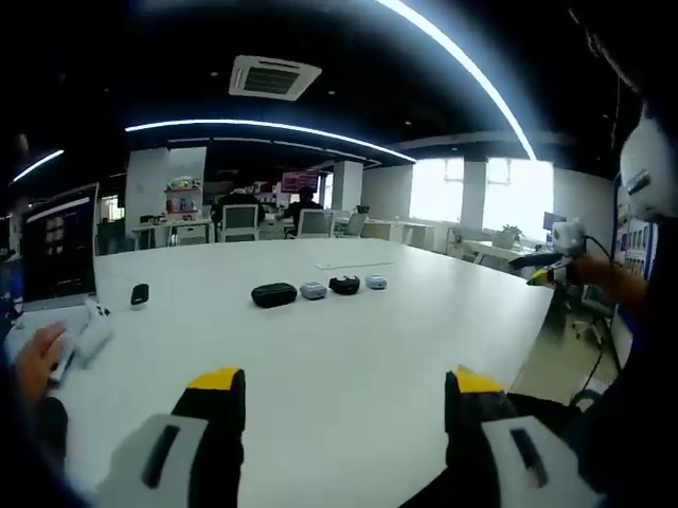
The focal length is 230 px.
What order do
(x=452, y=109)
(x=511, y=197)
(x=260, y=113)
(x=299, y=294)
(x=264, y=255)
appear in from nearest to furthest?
(x=299, y=294) < (x=264, y=255) < (x=452, y=109) < (x=260, y=113) < (x=511, y=197)

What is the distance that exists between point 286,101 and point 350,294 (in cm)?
344.1

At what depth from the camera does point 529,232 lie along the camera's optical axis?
338.0 centimetres

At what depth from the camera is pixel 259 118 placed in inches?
121.03

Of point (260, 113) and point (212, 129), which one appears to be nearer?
point (260, 113)

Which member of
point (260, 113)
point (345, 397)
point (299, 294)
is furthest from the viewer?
point (260, 113)

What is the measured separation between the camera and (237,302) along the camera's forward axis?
39.5 cm

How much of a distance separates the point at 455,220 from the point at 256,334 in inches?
217.43

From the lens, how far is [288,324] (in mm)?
344

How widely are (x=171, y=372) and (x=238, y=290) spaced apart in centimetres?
27.8

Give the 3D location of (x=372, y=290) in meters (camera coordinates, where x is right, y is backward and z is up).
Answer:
(0.066, -0.524, -0.053)

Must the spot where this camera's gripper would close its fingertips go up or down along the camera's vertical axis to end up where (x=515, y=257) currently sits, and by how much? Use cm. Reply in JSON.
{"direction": "up", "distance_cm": 15.5}

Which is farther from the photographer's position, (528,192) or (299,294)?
(528,192)

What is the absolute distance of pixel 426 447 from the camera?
0.141m

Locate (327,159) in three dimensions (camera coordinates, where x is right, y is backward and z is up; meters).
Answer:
(-0.525, -6.475, 3.455)

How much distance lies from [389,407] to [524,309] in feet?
1.596

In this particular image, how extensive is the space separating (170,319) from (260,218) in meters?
2.582

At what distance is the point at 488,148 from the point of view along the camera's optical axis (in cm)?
371.3

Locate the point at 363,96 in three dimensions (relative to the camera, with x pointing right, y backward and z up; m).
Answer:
(0.285, -2.556, 2.513)

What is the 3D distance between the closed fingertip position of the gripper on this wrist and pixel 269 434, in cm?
11.8

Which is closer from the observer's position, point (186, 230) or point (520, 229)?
point (186, 230)

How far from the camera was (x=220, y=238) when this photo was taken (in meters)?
2.376

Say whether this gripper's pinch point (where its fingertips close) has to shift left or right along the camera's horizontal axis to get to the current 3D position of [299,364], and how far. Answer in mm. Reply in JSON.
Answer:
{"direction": "left", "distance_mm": 53}

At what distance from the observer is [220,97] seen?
2080 millimetres

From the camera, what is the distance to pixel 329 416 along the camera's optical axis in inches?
7.06

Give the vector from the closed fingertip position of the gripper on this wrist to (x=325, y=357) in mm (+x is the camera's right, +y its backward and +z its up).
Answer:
(-22, -147, -64)

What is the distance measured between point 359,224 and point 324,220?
3.252ft
